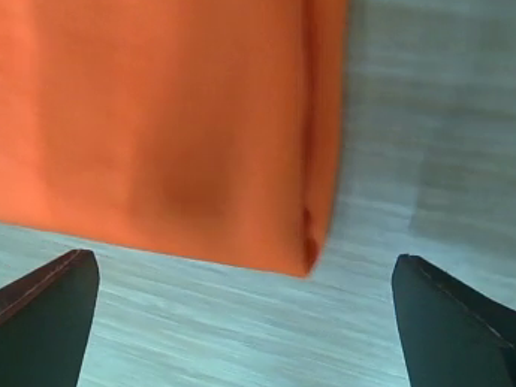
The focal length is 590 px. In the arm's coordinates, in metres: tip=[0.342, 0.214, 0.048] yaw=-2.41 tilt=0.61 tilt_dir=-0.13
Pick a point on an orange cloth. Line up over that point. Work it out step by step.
Orange cloth: at (68, 35)
Where the gripper would land: (262, 242)
Error right in the picture ≈ -0.055 m
Error up in the picture ≈ 0.053 m
Picture right, in the arm's axes = (cos(yaw), sin(yaw)) = (cos(-2.41), sin(-2.41)) = (-0.744, -0.668)
Picture up, in the arm's axes = (-sin(yaw), cos(yaw)) = (0.668, -0.744)
Move = error right · picture right + error up · picture up = -0.055 · (-0.744, -0.668) + 0.053 · (0.668, -0.744) = (0.076, -0.003) m
New position = tip + move = (0.342, 0.214) + (0.076, -0.003) = (0.418, 0.211) m
Length of the move = √(0.076² + (-0.003)²) = 0.076 m
Lined up before the move (within 0.02 m)? 0.076 ≥ 0.02, so no
